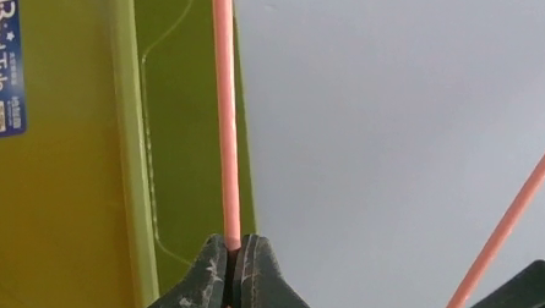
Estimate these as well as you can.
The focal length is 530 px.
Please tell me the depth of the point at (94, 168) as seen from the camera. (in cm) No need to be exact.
30 centimeters
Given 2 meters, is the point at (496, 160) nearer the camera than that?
yes
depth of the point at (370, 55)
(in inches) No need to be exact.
25 inches
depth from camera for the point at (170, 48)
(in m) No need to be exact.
0.58 meters
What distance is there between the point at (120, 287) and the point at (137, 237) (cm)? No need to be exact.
3 centimeters
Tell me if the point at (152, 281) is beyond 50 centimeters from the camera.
no
